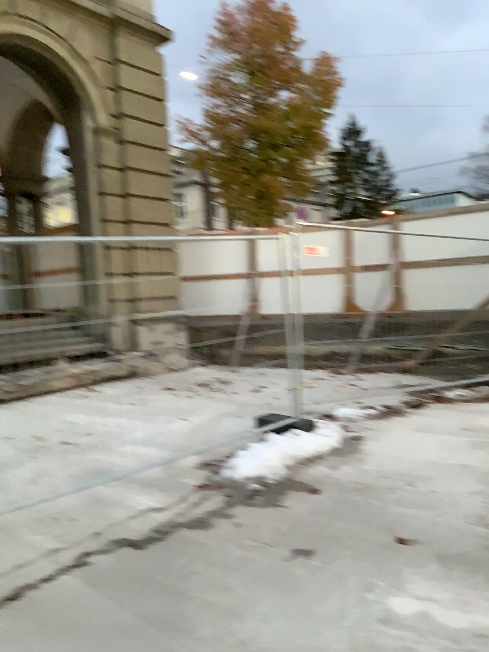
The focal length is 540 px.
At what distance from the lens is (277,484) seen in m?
4.03

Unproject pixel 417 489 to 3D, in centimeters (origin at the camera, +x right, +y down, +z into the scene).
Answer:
(120, 117, 373)

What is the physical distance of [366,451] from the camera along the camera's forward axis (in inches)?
180

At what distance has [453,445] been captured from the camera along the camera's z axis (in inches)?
179

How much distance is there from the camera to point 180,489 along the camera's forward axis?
13.4 feet

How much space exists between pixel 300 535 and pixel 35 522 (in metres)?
1.83

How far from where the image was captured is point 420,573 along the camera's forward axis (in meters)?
2.70

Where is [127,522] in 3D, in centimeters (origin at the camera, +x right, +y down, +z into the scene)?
(-76, 133, 355)

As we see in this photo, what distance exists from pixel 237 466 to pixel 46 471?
1622 mm

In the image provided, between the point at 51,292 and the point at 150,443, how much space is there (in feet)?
5.36

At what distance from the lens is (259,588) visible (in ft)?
8.82

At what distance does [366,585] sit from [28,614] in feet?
5.43

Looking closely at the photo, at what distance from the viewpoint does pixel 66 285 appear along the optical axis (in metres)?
3.92

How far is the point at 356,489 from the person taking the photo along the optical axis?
3816 mm

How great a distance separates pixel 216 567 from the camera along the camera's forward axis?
2.92 m

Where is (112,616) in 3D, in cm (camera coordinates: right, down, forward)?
(-62, 141, 257)
